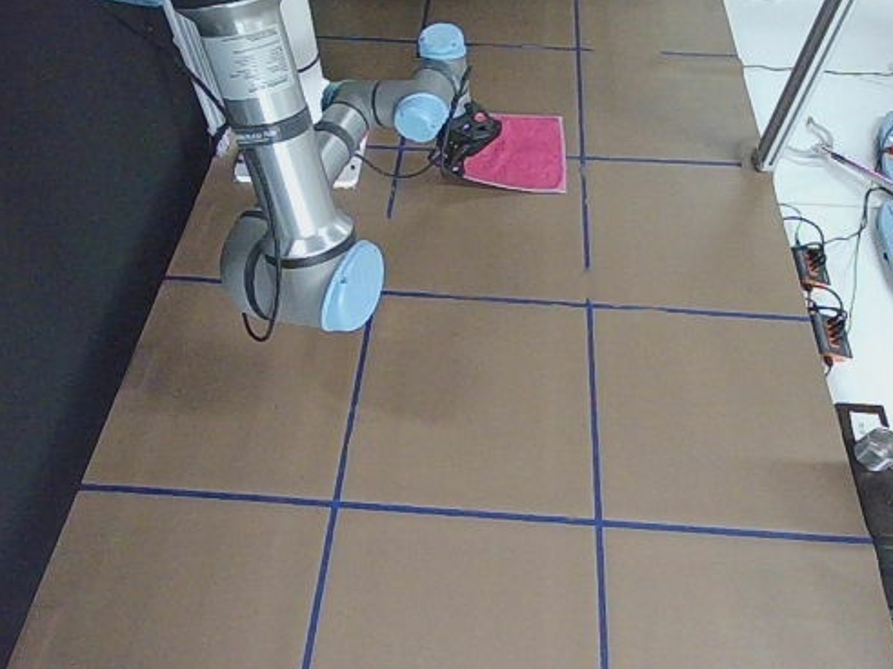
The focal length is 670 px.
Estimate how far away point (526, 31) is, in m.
1.74
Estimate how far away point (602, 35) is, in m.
1.72
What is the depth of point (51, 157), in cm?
101.9
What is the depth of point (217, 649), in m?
0.91
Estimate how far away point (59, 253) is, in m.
1.07
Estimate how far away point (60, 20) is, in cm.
101.1
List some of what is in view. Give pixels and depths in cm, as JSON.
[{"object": "pink square towel", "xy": [530, 151], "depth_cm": 146.3}, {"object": "long grabber stick tool", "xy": [828, 146], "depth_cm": 161.7}, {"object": "silver metal cup", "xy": [881, 448], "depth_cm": 108.7}]
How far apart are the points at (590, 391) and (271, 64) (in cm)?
71.7
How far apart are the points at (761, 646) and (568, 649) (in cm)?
26.1
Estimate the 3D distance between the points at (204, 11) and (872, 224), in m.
1.43
